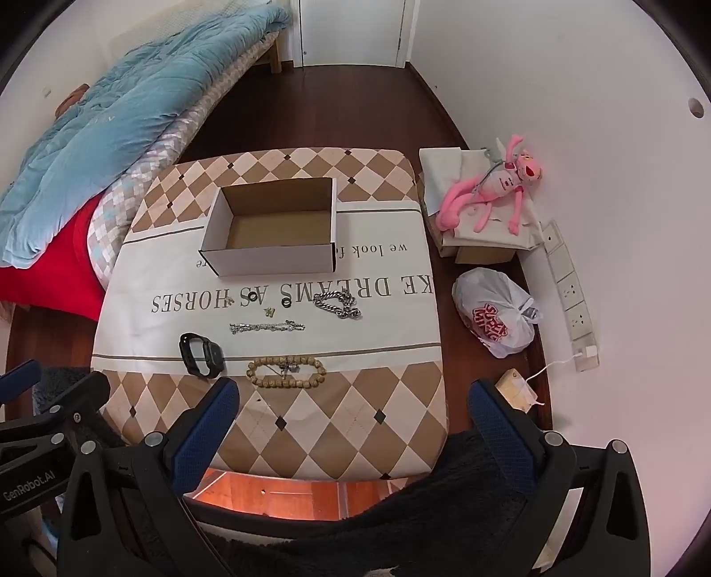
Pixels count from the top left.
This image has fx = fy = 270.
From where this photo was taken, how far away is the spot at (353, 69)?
About 1640 millimetres
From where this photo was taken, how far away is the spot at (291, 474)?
About 281 millimetres
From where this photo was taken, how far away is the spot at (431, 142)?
About 1234 millimetres
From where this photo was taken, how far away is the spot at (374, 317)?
About 364 millimetres
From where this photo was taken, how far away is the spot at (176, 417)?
About 294 millimetres
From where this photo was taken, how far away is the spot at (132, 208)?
About 450 millimetres
